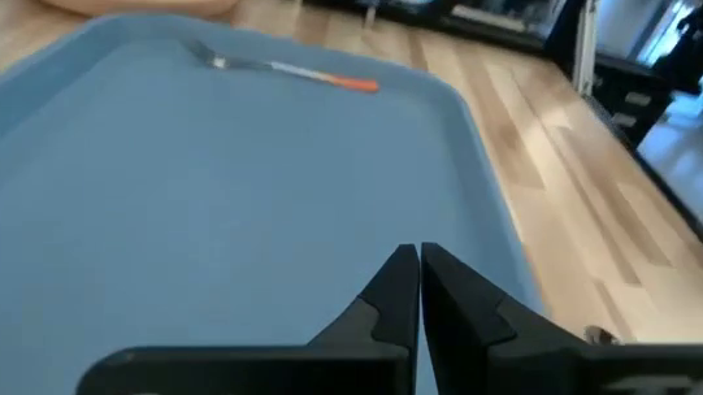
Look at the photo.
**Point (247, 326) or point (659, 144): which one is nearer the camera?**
point (247, 326)

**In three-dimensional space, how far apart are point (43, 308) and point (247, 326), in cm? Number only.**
9.1

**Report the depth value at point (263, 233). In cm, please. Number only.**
26.4

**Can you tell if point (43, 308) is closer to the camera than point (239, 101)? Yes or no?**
Yes

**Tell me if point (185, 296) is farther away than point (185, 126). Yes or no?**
No

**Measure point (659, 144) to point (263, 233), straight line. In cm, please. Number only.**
304.7

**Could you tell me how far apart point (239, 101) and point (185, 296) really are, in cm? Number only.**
19.9

